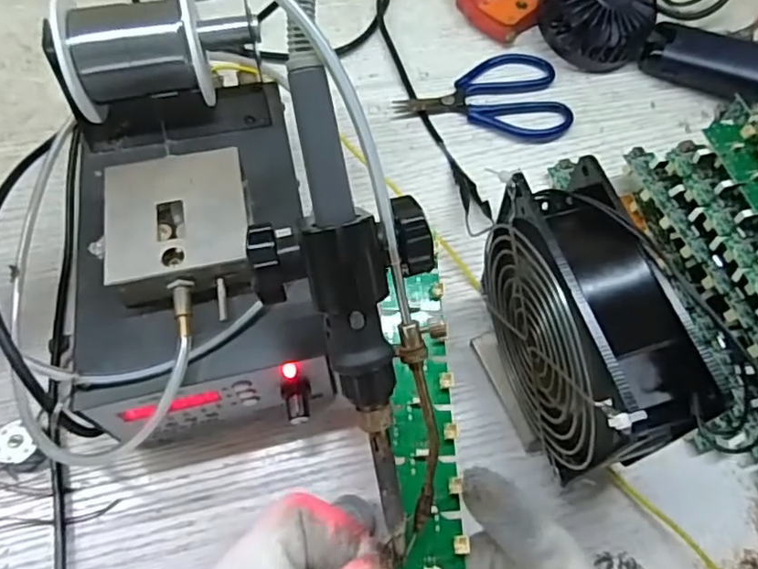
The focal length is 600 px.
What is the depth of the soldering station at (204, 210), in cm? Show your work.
Opposite edges: (220, 87), (220, 424)
Actual size: about 17.9 cm
Size in pixels = 424 - 87 = 337 px
Depth = focal length * actual size / size in pixels = 600 * 17.9 / 337 = 31.9 cm
